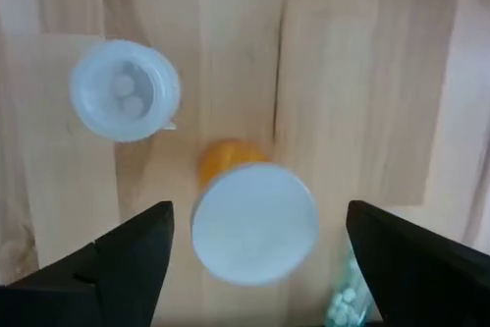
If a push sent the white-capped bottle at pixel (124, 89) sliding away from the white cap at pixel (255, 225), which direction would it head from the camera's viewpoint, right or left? left
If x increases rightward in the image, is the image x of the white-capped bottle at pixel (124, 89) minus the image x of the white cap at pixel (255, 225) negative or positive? negative
